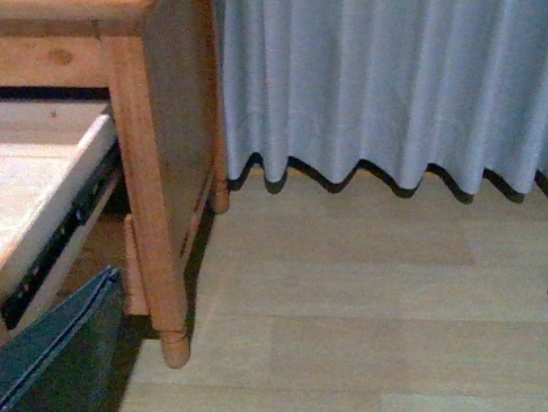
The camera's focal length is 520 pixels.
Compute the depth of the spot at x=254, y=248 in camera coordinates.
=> approximately 943 mm
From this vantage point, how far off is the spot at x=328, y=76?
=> approximately 928 mm
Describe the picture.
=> A piece of brown wooden furniture with a drawer pulled open stands on a wood-look floor, with a grey-blue curtain hanging behind.
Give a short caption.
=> Open wooden drawer near a curtain
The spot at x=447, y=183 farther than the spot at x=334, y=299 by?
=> approximately 266 mm
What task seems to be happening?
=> A drawer in a piece of wooden furniture seems to be being opened or closed.
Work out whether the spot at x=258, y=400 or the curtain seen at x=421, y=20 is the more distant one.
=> the curtain seen at x=421, y=20
